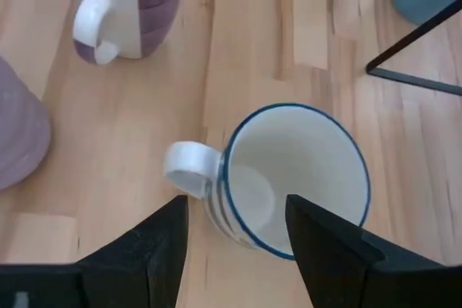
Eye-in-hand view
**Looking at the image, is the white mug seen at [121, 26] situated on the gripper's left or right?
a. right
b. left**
b

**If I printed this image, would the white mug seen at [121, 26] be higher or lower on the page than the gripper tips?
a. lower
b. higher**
b

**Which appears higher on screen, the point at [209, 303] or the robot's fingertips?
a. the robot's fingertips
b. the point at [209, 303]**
a

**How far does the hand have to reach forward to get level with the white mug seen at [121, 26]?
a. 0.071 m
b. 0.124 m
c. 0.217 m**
b

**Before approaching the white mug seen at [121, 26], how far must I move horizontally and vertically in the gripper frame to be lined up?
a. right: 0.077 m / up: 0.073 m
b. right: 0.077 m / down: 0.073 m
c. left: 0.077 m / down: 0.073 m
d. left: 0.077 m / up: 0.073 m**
d

